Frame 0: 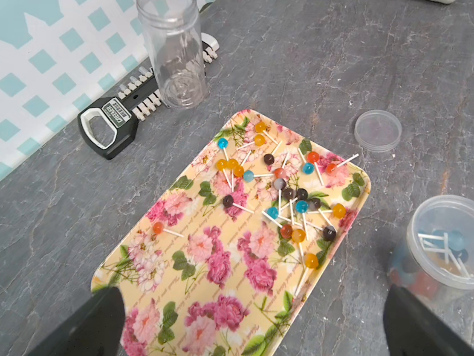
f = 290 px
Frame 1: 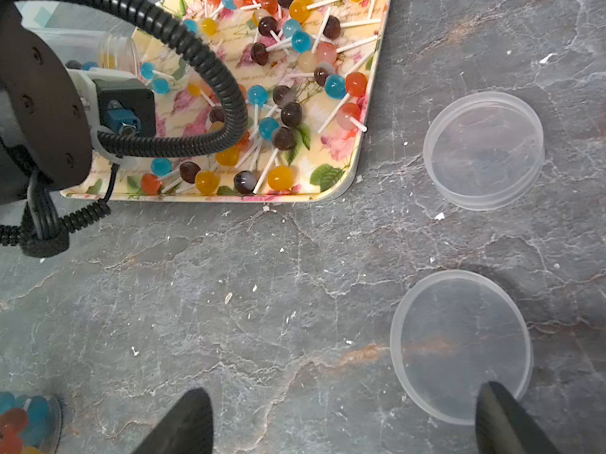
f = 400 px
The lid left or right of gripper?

Right

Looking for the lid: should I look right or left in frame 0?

Right

